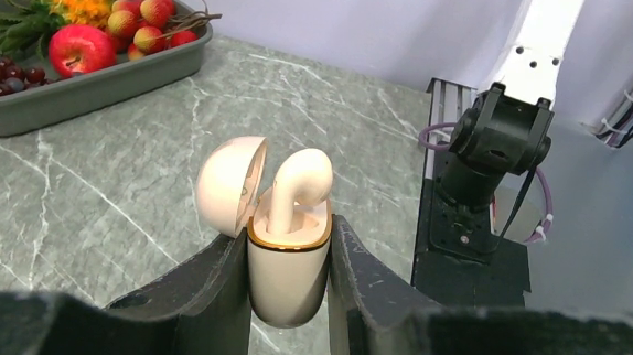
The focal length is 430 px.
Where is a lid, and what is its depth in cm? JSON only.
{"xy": [231, 174], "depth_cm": 10.8}
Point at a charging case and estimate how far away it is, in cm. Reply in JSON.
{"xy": [289, 262], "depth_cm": 10.7}
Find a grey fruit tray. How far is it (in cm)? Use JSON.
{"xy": [18, 114], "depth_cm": 46.5}
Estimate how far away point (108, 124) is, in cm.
53.5
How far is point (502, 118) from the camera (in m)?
0.416
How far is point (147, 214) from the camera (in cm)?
44.3
